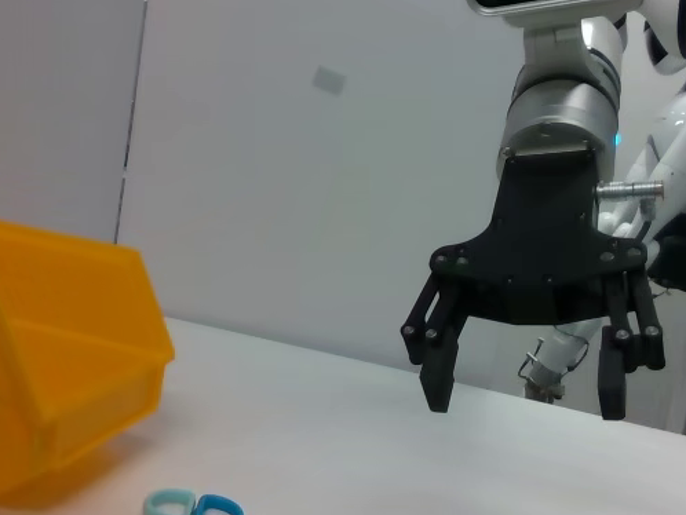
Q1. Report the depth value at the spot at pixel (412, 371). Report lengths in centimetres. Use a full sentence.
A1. The depth of the spot at pixel (412, 371) is 82.3cm.

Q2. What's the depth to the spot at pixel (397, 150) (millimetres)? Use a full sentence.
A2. In camera coordinates, the spot at pixel (397, 150) has a depth of 802mm.

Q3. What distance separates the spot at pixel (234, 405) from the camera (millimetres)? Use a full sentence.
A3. Seen from the camera, the spot at pixel (234, 405) lies at a depth of 633mm.

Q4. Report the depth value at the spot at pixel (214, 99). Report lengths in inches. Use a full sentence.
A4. The camera sees the spot at pixel (214, 99) at a depth of 32.5in.

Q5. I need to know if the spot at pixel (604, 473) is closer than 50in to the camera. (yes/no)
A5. yes

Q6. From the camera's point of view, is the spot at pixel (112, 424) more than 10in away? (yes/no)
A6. yes

